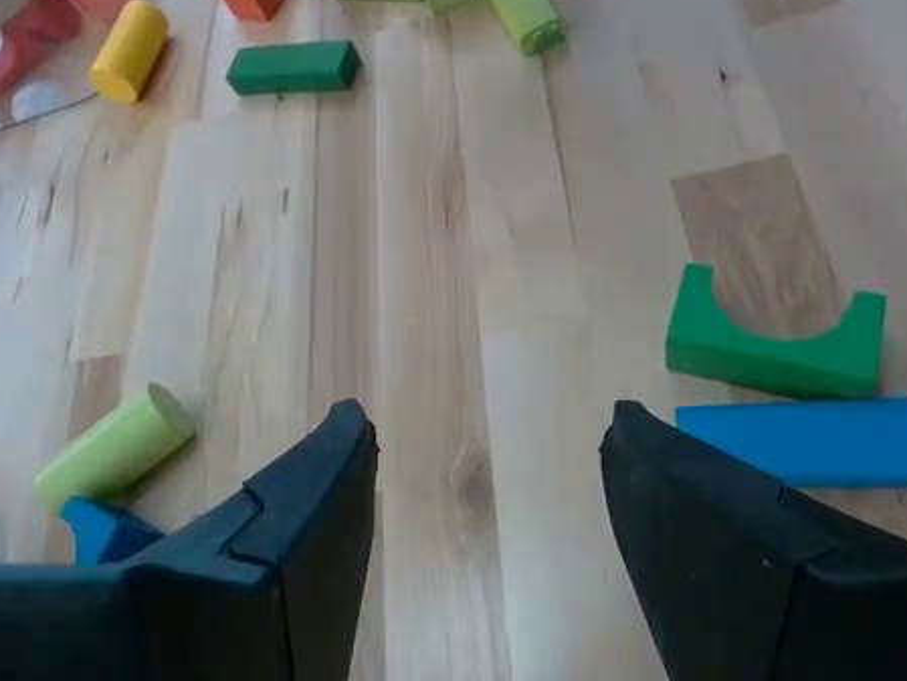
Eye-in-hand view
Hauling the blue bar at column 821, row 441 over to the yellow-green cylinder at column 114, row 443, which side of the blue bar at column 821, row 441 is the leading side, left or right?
left
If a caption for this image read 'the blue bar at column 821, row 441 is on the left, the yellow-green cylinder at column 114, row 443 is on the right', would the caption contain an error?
yes
